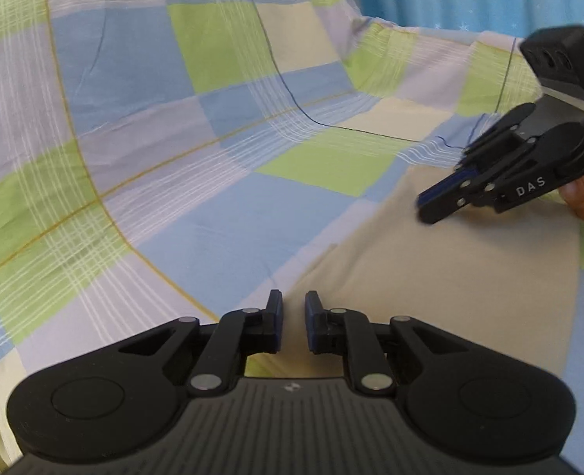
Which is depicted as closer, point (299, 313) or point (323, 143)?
point (299, 313)

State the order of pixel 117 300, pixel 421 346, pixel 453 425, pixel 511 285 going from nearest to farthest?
pixel 453 425 < pixel 421 346 < pixel 511 285 < pixel 117 300

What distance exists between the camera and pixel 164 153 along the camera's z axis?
1.035 ft

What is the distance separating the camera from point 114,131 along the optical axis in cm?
26.3

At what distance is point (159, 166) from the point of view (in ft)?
1.02

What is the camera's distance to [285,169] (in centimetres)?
35.2

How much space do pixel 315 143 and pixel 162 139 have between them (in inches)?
8.40

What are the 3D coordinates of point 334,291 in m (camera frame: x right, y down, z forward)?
(0.025, 0.032, 0.167)

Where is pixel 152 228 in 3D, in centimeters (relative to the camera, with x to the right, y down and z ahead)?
(-15.0, -0.9, 28.7)

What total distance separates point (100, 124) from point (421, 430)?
1.148 feet

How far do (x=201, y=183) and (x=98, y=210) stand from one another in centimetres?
13.0

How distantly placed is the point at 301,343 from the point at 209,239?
148mm

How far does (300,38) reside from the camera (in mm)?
464

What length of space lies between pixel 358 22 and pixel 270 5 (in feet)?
0.75

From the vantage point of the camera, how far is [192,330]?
0.09 m

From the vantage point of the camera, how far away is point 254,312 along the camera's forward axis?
0.10m

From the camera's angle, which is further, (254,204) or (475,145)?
(254,204)

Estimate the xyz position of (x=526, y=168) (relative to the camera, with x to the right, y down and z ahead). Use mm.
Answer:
(152, -42, 138)

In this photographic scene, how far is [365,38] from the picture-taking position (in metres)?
0.53

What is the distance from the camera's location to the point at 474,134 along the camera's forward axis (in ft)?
1.18

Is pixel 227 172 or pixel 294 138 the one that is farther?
pixel 294 138

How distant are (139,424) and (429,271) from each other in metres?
0.18

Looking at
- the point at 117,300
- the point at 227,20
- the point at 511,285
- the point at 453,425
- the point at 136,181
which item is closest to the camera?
the point at 453,425
